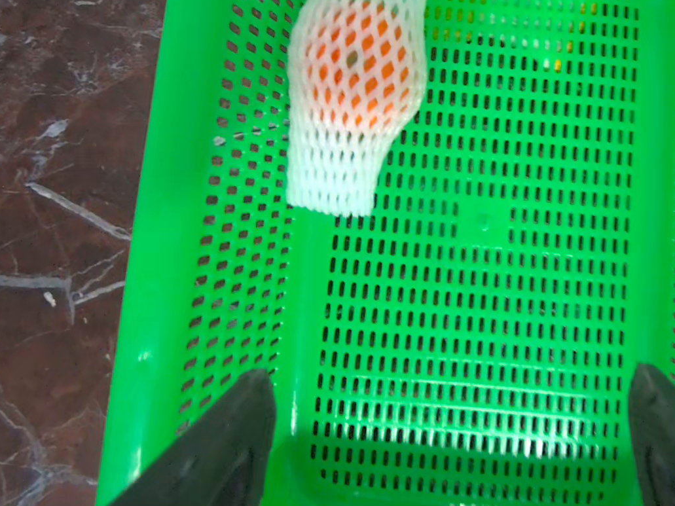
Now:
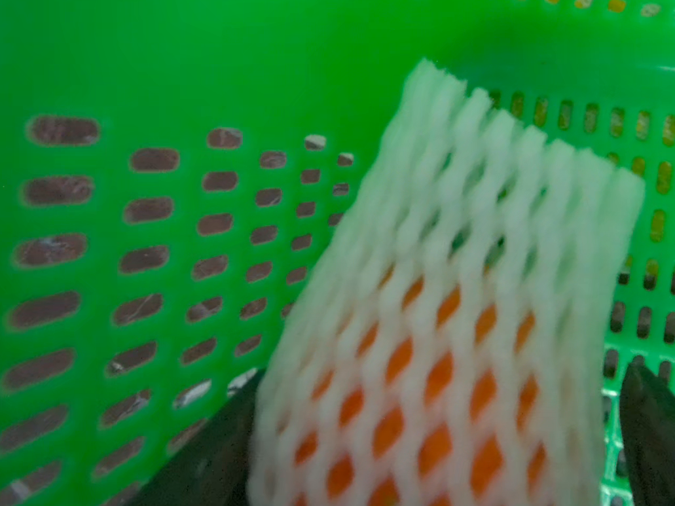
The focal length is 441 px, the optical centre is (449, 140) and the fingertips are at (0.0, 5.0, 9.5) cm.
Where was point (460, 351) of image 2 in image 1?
out of view
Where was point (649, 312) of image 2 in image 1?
[458, 51]
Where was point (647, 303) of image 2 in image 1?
[457, 47]
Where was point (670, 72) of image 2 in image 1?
out of view
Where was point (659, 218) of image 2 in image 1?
[460, 11]
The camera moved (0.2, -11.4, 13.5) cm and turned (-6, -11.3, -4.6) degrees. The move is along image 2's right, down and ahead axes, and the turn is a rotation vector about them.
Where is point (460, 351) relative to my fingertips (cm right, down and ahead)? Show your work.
In image 1: out of view, so can't triangulate
Depth ≈ 6.8 cm
Right of the camera ≈ 0.2 cm
Down from the camera ≈ 3.0 cm
From the fingertips = (right, down, depth) - fingertips = (0.2, 3.0, 6.8) - (0.0, 5.0, 9.5) = (0.2, -2.0, -2.7) cm
Would the fingertips close on that exact spot? no
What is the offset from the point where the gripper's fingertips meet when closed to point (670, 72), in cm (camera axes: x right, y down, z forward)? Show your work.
In image 1: out of view, so can't triangulate
Depth ≈ 11.4 cm
Right of the camera = (x - centre x) · depth / focal length = (670 - 449) · 11.4 / 441 = 5.7 cm
Down from the camera = (y - centre y) · depth / focal length = (72 - 140) · 11.4 / 441 = -1.8 cm
From the fingertips = (right, down, depth) - fingertips = (5.7, -1.8, 11.4) - (0.0, 5.0, 9.5) = (5.7, -6.8, 1.9) cm
Would the fingertips close on that exact spot? no
